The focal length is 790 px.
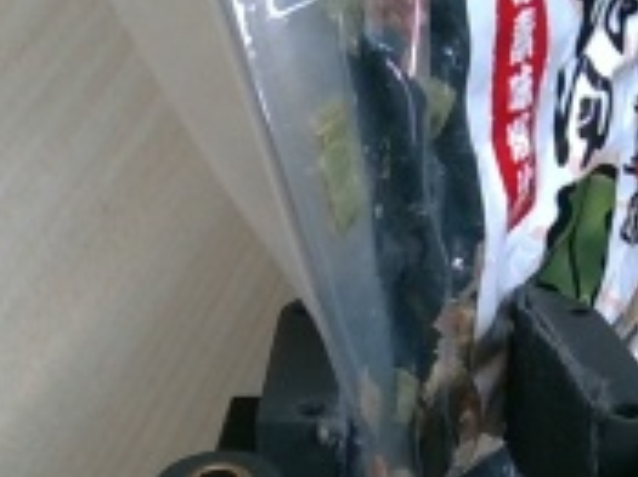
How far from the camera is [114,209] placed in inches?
6.45

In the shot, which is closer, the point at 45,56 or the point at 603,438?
the point at 603,438

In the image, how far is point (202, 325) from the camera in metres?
0.156

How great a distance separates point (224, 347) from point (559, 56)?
0.087 metres

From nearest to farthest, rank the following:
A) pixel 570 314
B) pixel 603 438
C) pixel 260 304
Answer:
1. pixel 603 438
2. pixel 570 314
3. pixel 260 304

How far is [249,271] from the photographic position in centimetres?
16.7

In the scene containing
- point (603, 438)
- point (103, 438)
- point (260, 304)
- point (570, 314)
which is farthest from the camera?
point (260, 304)

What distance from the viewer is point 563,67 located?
10.0 centimetres

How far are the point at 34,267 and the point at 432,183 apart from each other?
9.2cm

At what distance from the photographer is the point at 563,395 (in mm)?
81

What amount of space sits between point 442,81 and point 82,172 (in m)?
0.102

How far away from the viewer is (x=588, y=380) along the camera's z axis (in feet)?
0.259

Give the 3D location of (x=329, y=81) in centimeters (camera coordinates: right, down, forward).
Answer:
(0.1, -1.5, 7.7)

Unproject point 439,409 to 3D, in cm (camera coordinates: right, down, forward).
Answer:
(1.4, 2.1, 9.3)

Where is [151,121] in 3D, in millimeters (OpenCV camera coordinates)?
(-37, -25, 180)

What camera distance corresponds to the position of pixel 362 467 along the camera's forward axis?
8.4 cm

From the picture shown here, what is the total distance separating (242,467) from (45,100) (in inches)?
4.88

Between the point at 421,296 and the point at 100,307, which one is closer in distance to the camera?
the point at 421,296

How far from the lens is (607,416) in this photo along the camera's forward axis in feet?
0.237

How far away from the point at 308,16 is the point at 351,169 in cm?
1.5

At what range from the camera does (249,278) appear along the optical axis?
167 mm

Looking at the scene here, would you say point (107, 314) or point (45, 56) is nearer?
point (107, 314)
